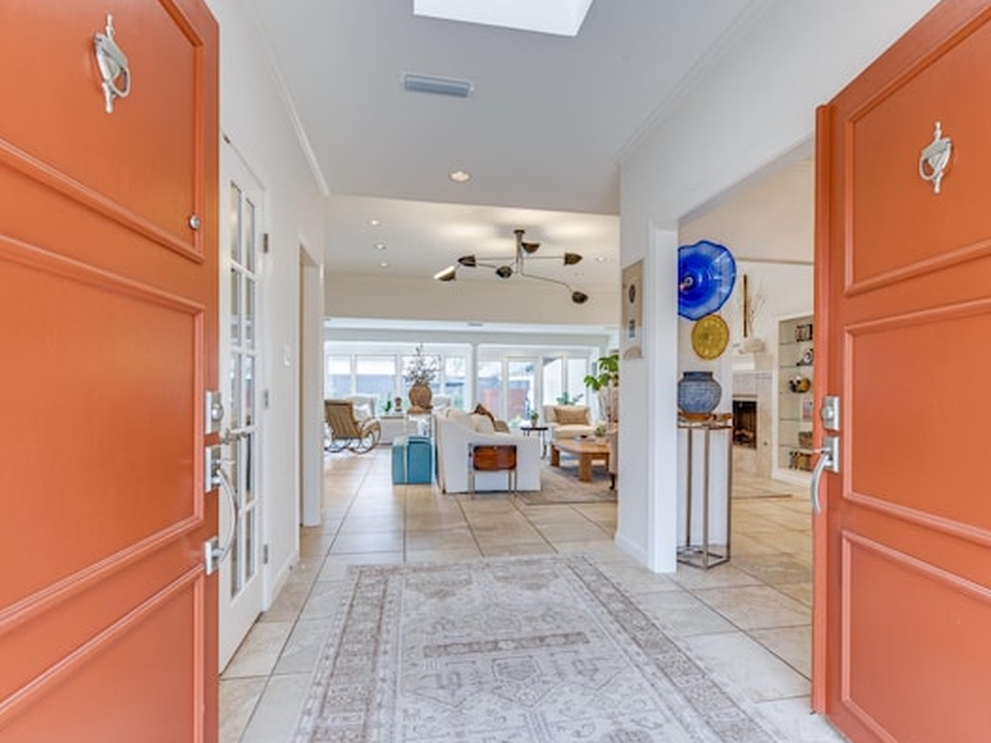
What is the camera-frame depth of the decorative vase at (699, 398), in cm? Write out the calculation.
Edges: (699, 370), (699, 419)
True span across the line of sight ≈ 29.2 cm
Span in the image = 419 - 370 = 49 px
Focal length ≈ 540 px
Distance = focal length × true span / span in the image = 540 × 29.2 / 49 = 321.8 cm
